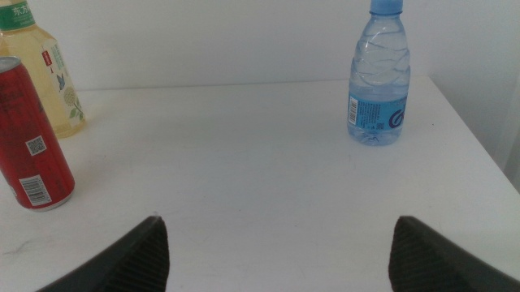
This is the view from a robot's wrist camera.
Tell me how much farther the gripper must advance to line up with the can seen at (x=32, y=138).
22 cm
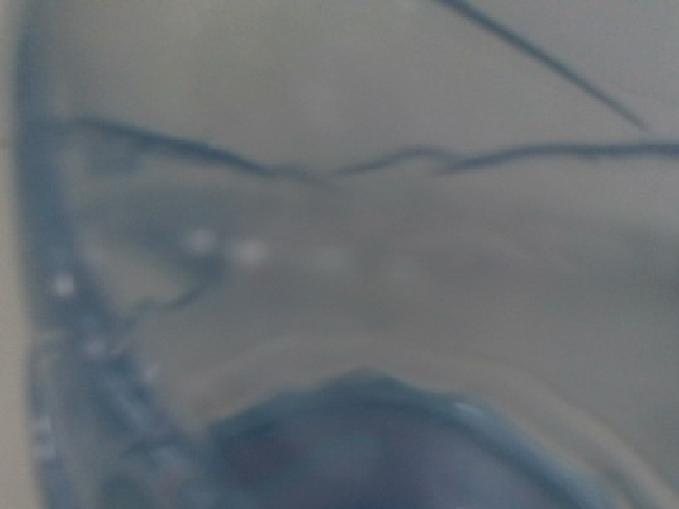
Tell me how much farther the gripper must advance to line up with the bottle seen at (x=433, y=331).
8 cm
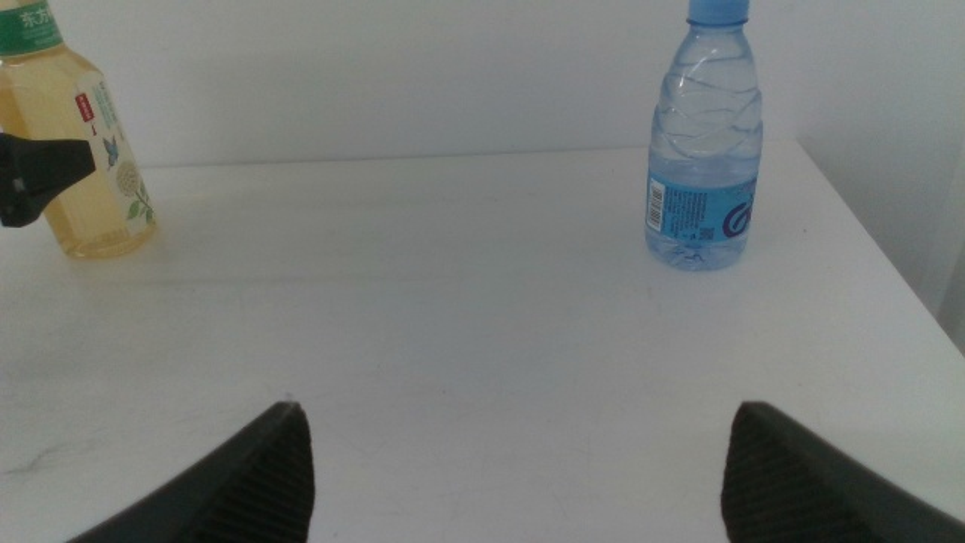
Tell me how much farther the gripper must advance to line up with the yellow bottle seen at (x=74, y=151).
32 cm
